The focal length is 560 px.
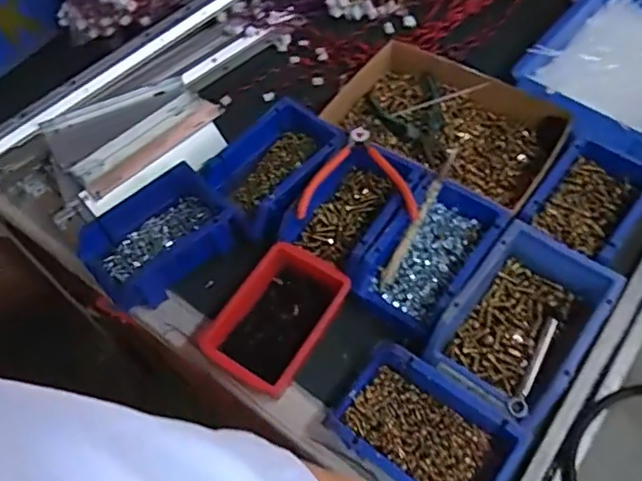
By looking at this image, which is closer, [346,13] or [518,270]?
[518,270]

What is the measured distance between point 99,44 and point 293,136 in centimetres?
40.9

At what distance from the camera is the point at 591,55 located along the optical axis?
757 mm

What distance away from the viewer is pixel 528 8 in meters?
0.860

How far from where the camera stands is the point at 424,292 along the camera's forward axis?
1.974ft

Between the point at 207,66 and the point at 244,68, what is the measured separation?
0.054 meters

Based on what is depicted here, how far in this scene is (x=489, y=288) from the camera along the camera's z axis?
23.88 inches

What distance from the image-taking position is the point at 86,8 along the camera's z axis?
876 mm

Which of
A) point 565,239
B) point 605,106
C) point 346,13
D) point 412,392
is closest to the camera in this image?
point 412,392

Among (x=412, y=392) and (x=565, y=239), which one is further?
(x=565, y=239)

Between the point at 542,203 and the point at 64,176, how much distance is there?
0.546m

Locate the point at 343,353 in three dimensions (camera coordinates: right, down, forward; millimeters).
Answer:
(25, 122, 610)

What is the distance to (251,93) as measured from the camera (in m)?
0.798

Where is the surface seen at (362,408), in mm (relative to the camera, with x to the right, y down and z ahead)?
(40, 162, 542)

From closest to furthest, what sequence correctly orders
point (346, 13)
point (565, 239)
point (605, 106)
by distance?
point (565, 239), point (605, 106), point (346, 13)

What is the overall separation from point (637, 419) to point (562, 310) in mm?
128

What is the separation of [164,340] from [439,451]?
31.1cm

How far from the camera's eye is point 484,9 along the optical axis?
845mm

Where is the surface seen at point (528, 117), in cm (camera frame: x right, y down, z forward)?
(25.7, -15.3, 69.8)

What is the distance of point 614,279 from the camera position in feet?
1.801

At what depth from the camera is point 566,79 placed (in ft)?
2.418

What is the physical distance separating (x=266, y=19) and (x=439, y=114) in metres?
0.320

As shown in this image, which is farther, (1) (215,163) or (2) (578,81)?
(2) (578,81)
